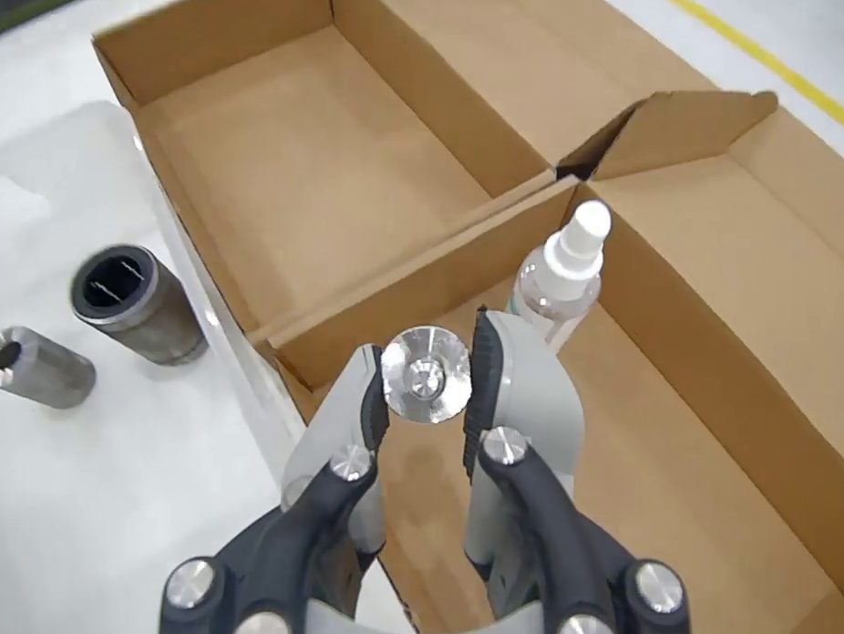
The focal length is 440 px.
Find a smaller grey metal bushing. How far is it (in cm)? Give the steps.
Pixel: (37, 371)
Edges: (26, 398), (49, 339)
Size in the image = √((49 - 26)² + (398 - 339)²) = 63 px
True size ≈ 3.8 cm
Depth = focal length · true size / size in the image = 440 · 3.8 / 63 = 26.5 cm
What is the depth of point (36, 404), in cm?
28.1
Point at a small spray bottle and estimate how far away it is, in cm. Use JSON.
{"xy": [562, 275], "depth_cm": 18.7}
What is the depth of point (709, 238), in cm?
27.5
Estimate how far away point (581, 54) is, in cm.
43.5
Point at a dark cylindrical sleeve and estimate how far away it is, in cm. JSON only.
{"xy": [133, 309], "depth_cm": 23.0}
